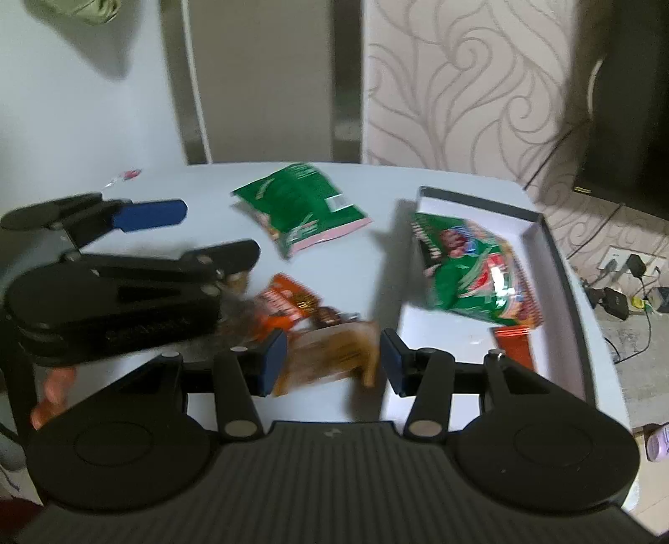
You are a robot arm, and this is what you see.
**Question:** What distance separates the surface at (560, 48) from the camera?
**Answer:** Around 36.8 cm.

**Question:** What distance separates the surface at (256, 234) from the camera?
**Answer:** Around 37.1 cm.

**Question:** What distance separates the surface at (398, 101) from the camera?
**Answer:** Around 53.3 cm.

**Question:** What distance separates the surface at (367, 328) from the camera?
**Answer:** Around 22.5 cm.

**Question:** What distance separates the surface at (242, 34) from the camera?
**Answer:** Around 42.9 cm.

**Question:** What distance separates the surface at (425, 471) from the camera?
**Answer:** Around 4.4 cm.

